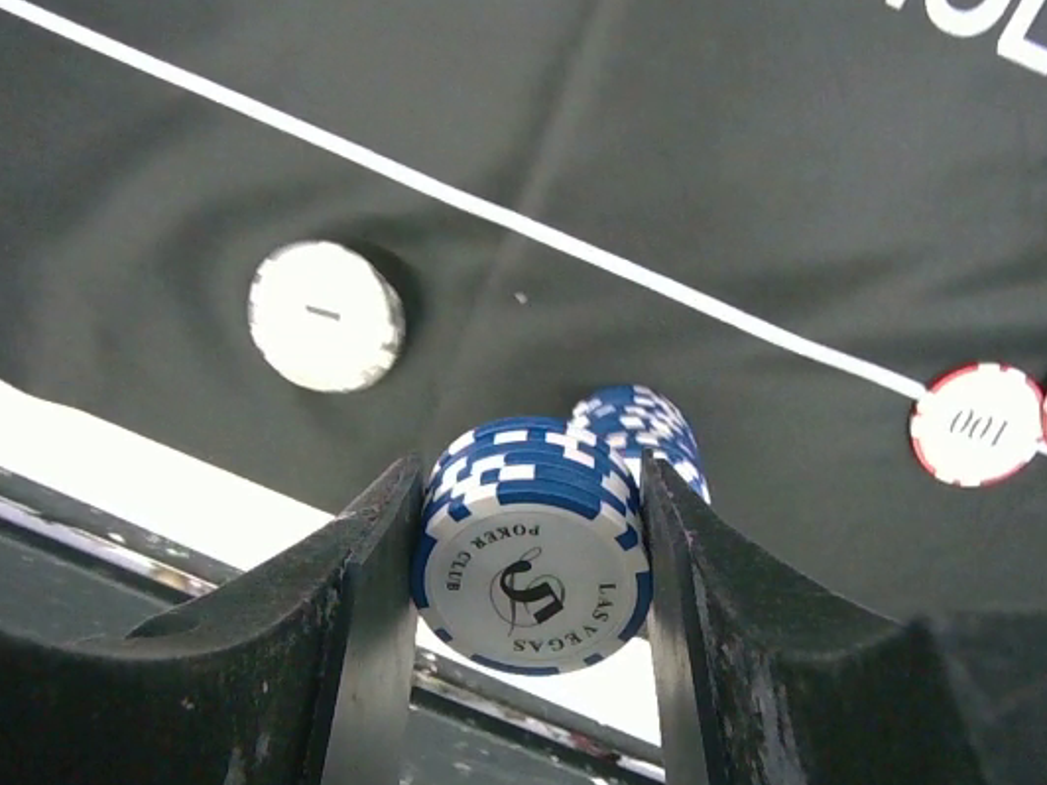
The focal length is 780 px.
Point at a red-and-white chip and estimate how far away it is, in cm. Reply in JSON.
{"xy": [977, 433], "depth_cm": 23.7}
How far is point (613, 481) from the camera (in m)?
0.13
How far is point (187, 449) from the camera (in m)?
0.27
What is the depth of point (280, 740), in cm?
6.9
